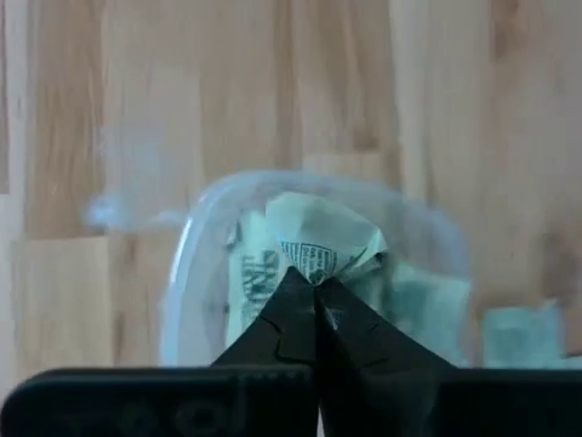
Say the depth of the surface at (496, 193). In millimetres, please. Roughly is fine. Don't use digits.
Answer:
One hundred seventy-four millimetres.
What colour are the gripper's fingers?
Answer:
The gripper's fingers are black.
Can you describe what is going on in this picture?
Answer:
A black gripper is holding, or is about to hold, a crumpled packet with printing on it. Below it is a translucent container with more packets inside, resting on a wooden surface. Another packet lies outside the container to the right, and a blurry clear object is to the left.
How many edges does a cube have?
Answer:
A cube has twelve edges.
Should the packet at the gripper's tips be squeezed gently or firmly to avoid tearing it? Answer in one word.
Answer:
Gently
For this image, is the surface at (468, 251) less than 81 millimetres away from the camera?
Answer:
No.
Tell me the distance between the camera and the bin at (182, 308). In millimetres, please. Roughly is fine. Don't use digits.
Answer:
One hundred sixty-nine millimetres.
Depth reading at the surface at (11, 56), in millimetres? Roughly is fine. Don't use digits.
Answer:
One hundred seventy-four millimetres.
